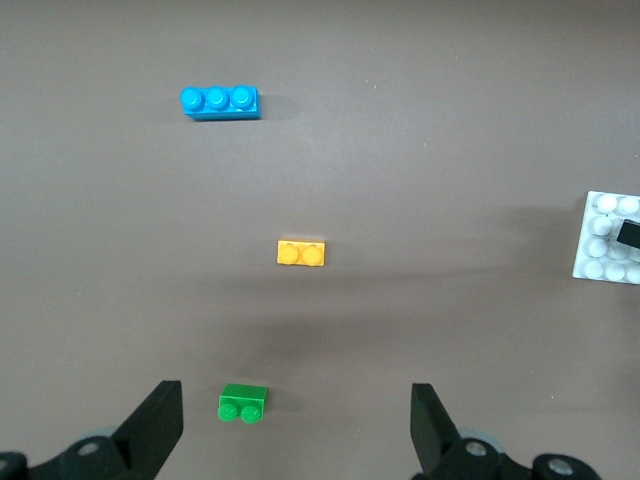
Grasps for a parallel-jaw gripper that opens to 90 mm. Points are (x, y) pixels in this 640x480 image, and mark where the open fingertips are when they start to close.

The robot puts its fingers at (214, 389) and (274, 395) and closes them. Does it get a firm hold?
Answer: Yes

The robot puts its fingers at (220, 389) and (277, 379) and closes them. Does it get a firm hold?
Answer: No

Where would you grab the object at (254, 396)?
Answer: [[234, 424], [248, 376]]

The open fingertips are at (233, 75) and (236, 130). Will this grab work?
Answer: Yes

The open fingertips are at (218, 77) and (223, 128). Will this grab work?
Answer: Yes

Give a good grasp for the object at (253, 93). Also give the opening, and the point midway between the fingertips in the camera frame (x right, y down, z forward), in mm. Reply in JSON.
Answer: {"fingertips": [[221, 83], [224, 123]], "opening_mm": 52, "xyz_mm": [-132, -186, 510]}

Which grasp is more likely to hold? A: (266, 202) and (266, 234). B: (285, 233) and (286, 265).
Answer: B

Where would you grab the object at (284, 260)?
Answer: [[300, 269], [302, 233]]

